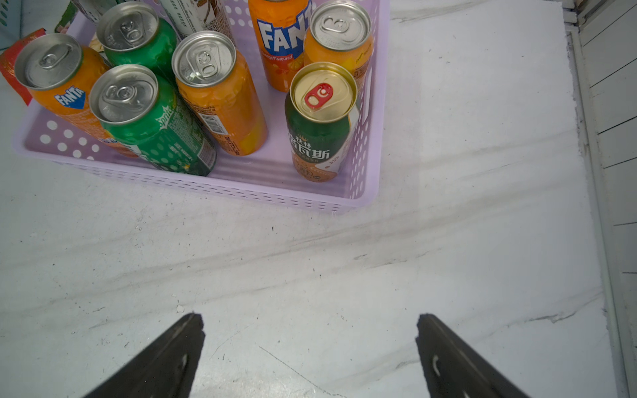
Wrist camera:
> Vertically, in the tool's frame, how far is it from the tool tip's line to the orange can seen at (215, 85)? Answer in a sentence.
That's 84 mm up, gripper frame.
> left or right of the jaws: the lilac basket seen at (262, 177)
Answer in a sentence.
For the lilac basket, it's left.
> How far do I shift left or right to line up with the silver can seen at (193, 18)? Tell me briefly.
113 mm left, more or less.
> Exercise: find the lateral displacement from the fingertips to the orange can seen at (215, 85). Tell me briefly.
80 mm left.
> Would the gripper still be short of the orange can seen at (215, 85) after advancing 90 mm in the direction it points?
yes
> How far must the jaws travel forward to reach the level of the lilac basket? Tell me briefly.
202 mm in the pointing direction.
